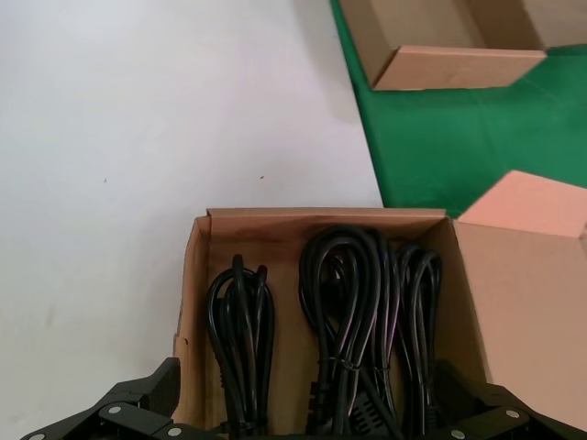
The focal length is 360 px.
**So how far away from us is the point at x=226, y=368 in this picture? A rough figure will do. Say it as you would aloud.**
Twenty-three centimetres

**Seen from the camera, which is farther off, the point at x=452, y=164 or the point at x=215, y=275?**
The point at x=452, y=164

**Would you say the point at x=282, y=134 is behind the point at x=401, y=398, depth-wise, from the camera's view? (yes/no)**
Yes

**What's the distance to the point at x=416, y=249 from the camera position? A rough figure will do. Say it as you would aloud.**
Twenty-eight centimetres

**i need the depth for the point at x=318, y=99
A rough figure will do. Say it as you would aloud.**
Thirty-six centimetres

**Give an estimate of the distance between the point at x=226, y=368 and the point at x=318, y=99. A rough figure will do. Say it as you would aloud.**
Twenty-six centimetres

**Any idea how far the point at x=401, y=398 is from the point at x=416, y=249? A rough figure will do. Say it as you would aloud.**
Eleven centimetres

